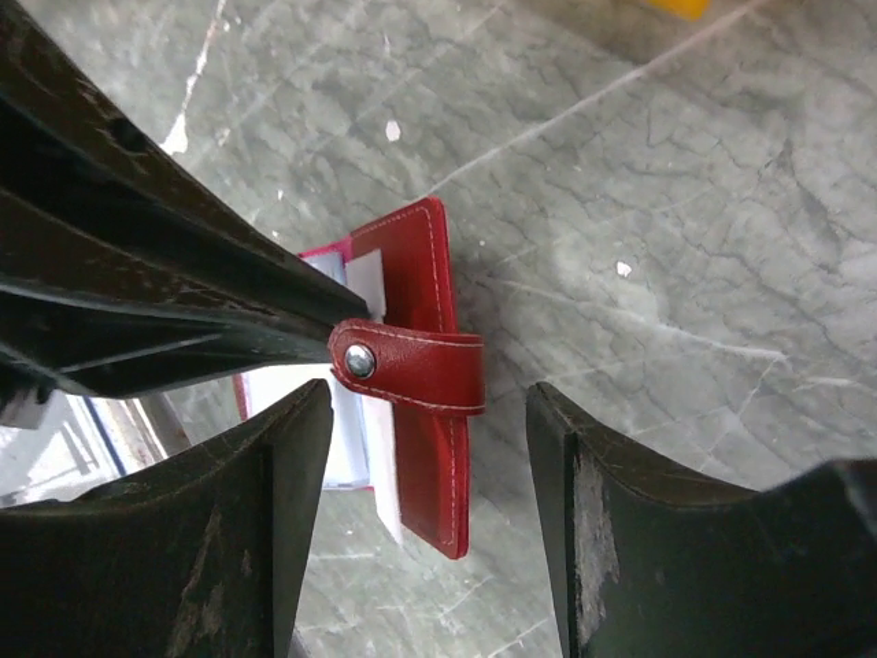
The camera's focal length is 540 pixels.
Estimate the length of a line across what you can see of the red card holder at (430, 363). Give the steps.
Real span ≈ 10.2 cm
Edge pixels: (370, 224), (464, 552)
Apparent span = √((464 − 370)² + (552 − 224)²) = 341 px
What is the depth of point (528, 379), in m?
0.179
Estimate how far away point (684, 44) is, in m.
0.138
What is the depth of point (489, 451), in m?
0.192
